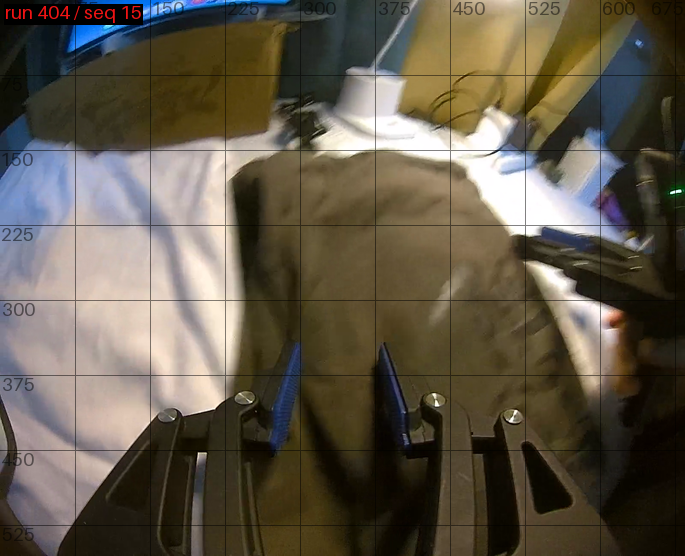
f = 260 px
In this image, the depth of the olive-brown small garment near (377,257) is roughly 0.138 m.
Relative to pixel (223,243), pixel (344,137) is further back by 0.159 m.
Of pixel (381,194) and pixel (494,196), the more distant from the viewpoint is pixel (494,196).
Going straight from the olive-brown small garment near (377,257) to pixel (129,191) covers 0.166 m.
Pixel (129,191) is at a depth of 0.123 m.
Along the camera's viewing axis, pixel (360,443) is 0.089 m out.
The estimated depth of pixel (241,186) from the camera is 0.146 m.
